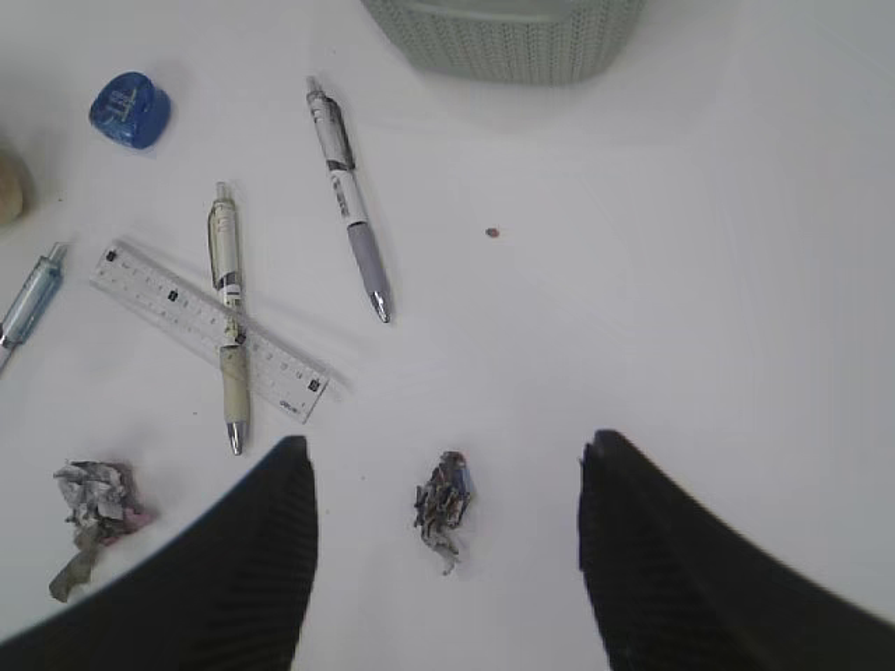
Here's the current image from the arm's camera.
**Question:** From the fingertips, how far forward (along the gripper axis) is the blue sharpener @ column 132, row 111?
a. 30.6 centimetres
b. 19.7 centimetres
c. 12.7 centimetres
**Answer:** a.

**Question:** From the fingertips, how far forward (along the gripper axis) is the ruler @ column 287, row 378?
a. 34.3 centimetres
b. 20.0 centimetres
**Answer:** b.

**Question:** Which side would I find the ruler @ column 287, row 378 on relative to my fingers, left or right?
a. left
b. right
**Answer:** a.

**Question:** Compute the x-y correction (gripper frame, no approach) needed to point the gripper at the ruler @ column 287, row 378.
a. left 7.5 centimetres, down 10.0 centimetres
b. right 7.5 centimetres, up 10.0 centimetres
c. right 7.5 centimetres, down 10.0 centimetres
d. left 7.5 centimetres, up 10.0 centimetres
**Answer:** a.

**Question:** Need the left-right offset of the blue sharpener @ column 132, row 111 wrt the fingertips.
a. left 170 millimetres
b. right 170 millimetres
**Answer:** a.

